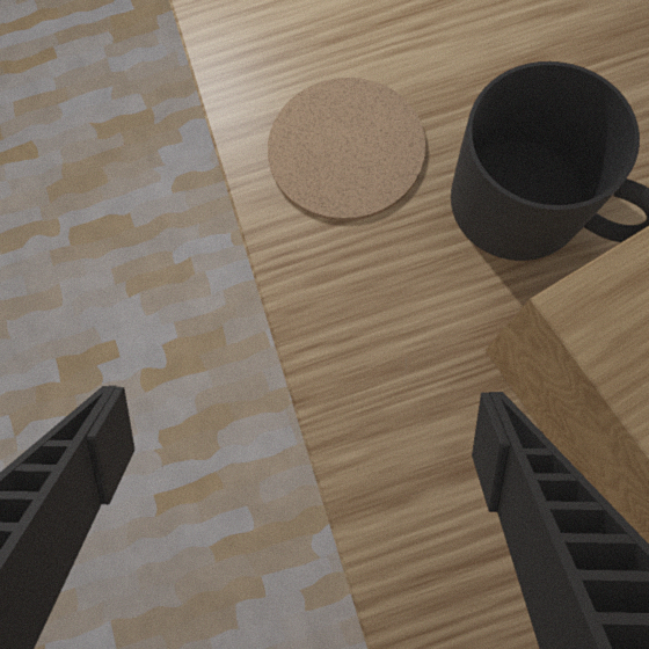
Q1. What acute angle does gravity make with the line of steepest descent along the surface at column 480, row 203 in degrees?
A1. Roughly 1°.

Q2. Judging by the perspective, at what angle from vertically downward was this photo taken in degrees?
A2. Roughly 16°.

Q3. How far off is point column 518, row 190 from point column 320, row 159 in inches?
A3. Roughly 5 inches.

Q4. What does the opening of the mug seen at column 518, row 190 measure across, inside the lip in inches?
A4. Roughly 3 inches.

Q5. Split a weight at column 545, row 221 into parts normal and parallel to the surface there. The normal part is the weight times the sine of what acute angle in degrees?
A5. Roughly 1°.

